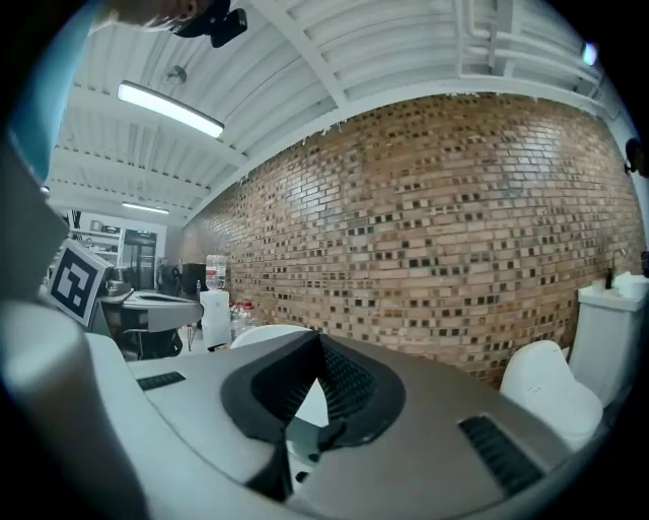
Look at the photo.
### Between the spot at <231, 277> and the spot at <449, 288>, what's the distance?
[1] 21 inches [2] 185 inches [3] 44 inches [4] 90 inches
4

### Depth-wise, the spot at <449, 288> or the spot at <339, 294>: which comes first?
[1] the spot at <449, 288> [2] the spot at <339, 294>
1

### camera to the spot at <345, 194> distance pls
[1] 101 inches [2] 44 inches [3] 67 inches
2

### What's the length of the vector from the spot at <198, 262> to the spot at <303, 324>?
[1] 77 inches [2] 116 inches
2

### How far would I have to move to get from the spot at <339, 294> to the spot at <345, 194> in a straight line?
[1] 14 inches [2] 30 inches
2

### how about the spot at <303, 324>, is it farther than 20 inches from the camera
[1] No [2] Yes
2

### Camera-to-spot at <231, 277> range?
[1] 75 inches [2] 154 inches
1

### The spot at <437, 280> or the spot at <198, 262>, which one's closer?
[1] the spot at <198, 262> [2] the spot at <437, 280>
2

